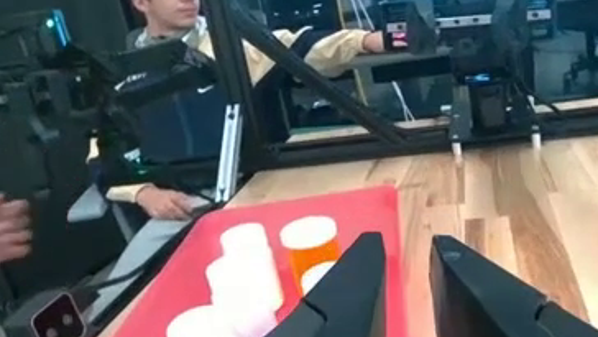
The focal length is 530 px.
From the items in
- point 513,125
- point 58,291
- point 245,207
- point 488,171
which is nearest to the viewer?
point 58,291

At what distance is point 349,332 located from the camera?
0.215 ft

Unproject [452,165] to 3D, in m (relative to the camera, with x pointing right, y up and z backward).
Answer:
(0.205, 0.004, -0.687)

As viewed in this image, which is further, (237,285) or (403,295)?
(403,295)

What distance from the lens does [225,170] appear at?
0.763m

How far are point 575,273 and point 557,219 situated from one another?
3.90 inches

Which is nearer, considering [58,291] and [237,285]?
[237,285]

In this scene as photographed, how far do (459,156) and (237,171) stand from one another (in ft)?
1.026

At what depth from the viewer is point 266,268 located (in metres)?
0.425

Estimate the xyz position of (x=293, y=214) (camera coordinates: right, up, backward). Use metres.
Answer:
(-0.004, -0.043, -0.506)

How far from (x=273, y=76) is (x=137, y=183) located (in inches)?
11.55

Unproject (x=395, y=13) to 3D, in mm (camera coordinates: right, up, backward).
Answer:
(108, 172, -580)

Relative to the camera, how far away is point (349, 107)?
76.8cm

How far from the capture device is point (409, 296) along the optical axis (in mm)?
427

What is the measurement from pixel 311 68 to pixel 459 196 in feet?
0.980

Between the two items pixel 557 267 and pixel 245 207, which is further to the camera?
pixel 245 207

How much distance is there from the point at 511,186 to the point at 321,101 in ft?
1.092

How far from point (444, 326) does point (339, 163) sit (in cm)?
70.4

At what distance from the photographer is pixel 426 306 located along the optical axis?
410 mm

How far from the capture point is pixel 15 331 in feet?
1.405

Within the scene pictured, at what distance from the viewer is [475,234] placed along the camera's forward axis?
0.502 meters

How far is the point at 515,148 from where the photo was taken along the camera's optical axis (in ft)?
2.286

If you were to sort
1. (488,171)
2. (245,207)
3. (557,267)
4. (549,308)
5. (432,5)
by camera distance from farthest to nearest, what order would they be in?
(488,171) > (432,5) > (245,207) > (557,267) > (549,308)
